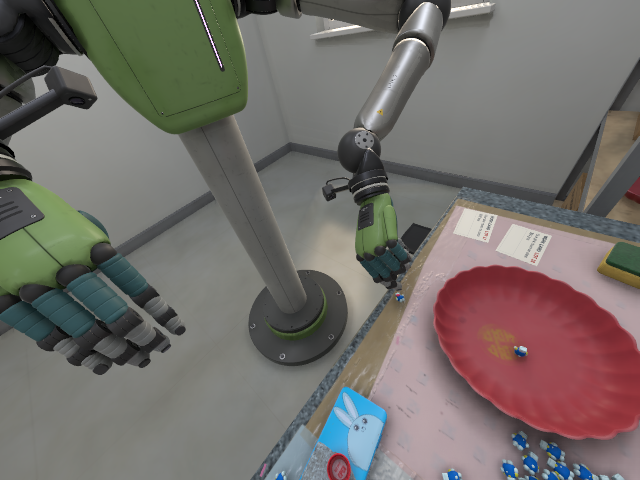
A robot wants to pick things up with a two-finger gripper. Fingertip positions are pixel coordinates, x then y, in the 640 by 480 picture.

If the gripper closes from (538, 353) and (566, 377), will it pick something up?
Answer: No

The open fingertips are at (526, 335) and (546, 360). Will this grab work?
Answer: No

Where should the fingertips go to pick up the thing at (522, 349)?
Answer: [[512, 363], [525, 342]]

